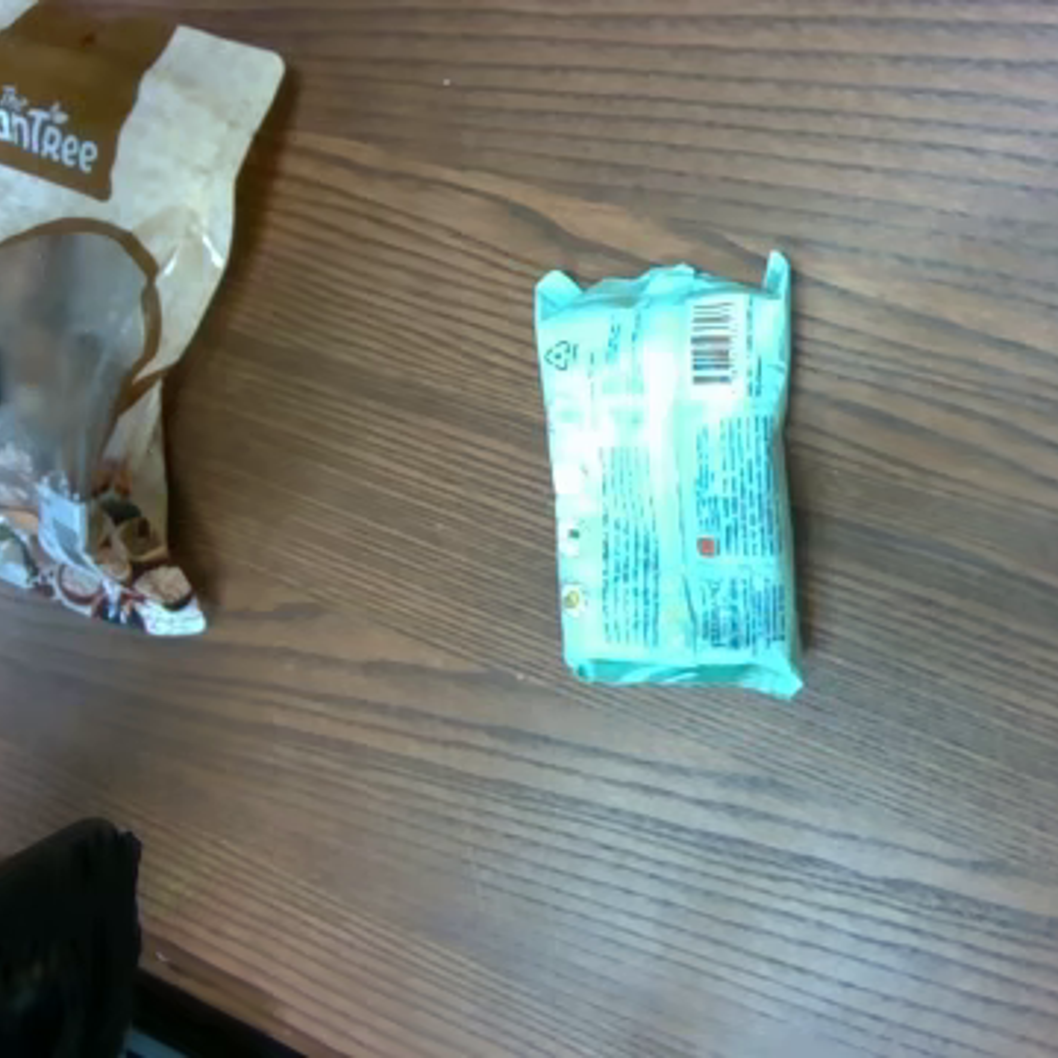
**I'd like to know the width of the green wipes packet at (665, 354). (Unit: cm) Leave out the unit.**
7.0

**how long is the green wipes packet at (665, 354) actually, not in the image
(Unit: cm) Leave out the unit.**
12.5

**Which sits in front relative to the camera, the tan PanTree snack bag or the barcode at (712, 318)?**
barcode

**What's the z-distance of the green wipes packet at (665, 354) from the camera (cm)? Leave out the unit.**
27.3

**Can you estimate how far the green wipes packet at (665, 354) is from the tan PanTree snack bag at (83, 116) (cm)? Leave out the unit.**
21.2

